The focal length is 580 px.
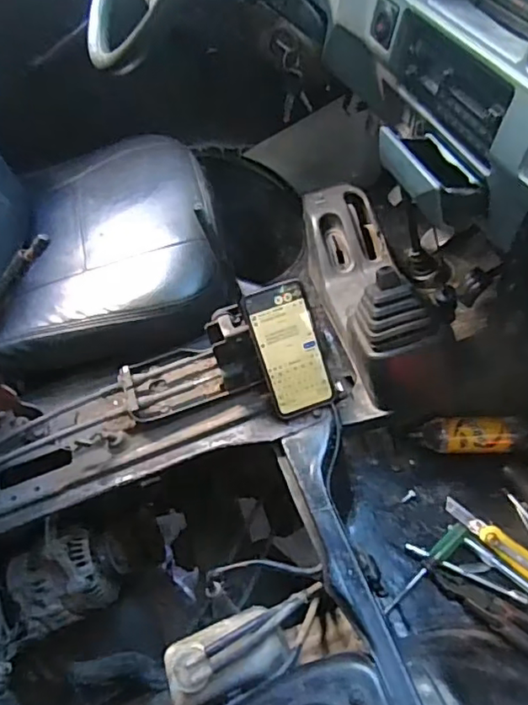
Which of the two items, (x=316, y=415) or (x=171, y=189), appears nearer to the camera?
(x=316, y=415)

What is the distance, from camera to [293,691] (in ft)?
1.81

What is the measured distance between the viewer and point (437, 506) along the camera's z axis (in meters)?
0.85

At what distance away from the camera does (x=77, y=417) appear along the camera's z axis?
0.78 m

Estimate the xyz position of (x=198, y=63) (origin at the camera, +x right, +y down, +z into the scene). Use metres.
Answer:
(-0.119, -0.527, 1.055)

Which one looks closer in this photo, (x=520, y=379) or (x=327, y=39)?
(x=327, y=39)

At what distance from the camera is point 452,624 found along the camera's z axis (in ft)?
2.42

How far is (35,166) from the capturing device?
999mm

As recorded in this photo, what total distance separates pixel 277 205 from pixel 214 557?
69.9 cm

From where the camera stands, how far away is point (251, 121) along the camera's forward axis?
1.15m

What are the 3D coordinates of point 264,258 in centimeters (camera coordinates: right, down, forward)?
(0.1, -19.5, 118.9)

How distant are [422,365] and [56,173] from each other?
0.69m

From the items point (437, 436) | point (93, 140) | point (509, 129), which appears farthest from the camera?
point (93, 140)

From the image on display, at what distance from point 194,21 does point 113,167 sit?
11.67 inches

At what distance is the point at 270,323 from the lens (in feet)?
2.28

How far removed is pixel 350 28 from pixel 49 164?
1.919 feet

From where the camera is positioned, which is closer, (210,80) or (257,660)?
(257,660)

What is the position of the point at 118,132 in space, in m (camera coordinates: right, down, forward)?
(-0.263, -0.398, 1.055)

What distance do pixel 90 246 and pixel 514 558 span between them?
2.444 ft

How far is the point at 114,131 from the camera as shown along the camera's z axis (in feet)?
3.44

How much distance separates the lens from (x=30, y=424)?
771 millimetres

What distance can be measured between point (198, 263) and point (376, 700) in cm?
57.2

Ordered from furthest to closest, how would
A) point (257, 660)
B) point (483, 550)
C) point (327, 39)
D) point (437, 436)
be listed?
point (437, 436)
point (483, 550)
point (327, 39)
point (257, 660)
